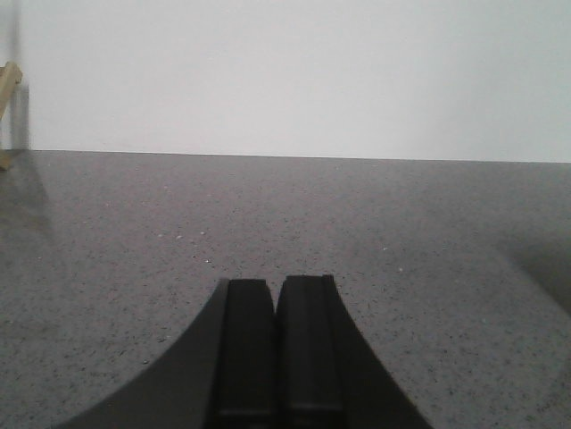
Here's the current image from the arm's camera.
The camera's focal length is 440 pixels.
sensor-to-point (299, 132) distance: 0.639 metres
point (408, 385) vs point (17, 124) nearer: Point (408, 385)
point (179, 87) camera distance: 0.614 metres
